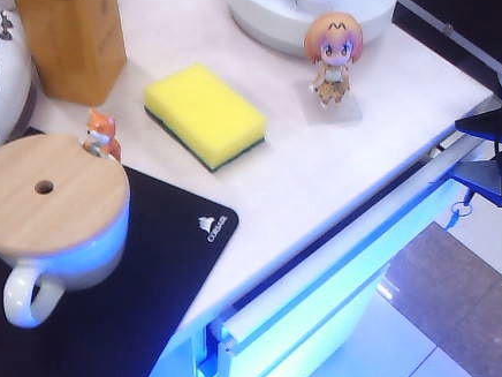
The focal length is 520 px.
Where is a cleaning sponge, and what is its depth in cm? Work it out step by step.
Location: (205, 114)
Edges: (165, 77), (246, 151)
Size in pixels = √((246 - 165)² + (151 - 77)²) = 110 px
Real size ≈ 10.4 cm
Distance = focal length × real size / size in pixels = 520 × 10.4 / 110 = 49.2 cm
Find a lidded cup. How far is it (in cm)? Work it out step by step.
Location: (45, 210)
Edges: (18, 140), (85, 288)
Size in pixels = √((85 - 18)² + (288 - 140)²) = 162 px
Real size ≈ 11.4 cm
Distance = focal length × real size / size in pixels = 520 × 11.4 / 162 = 36.6 cm
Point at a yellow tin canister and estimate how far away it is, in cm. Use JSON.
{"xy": [70, 25], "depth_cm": 43.9}
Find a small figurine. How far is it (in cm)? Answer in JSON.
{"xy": [333, 54], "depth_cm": 49.6}
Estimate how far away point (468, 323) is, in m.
1.320
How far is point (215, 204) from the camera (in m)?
0.466
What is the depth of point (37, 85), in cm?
50.8
